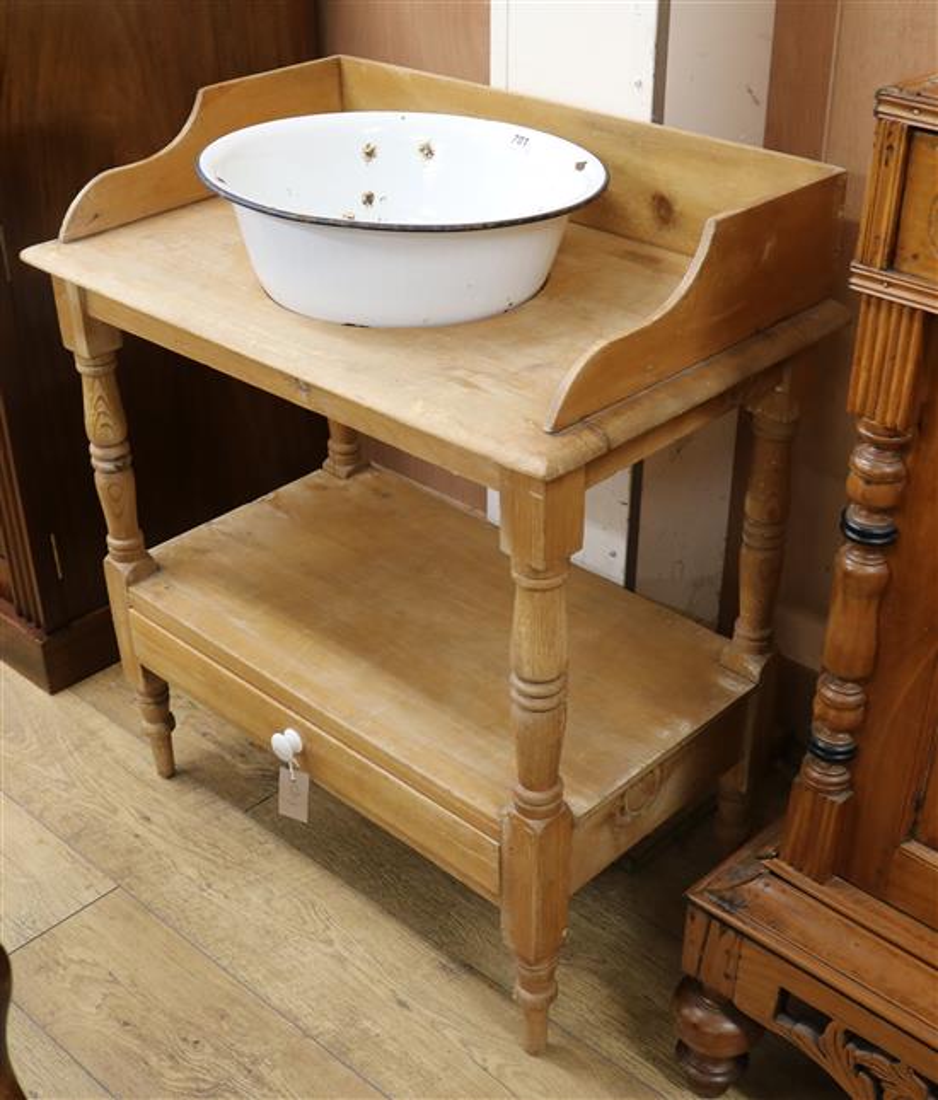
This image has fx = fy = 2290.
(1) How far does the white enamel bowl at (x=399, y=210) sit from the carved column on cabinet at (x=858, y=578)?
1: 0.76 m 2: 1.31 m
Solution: 1
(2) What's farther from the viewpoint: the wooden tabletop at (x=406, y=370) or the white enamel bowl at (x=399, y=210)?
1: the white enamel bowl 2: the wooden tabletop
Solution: 1
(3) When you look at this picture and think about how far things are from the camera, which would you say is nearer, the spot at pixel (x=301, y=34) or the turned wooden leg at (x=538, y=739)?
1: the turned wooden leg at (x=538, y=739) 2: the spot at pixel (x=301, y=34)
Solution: 1
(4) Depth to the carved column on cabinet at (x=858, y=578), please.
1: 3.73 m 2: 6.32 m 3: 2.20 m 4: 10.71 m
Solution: 3
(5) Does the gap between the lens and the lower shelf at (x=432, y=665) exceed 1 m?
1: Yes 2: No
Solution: 1
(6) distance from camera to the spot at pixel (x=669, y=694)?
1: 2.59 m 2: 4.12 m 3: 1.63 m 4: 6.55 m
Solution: 1
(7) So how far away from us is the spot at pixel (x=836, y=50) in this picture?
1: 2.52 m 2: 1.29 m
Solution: 1
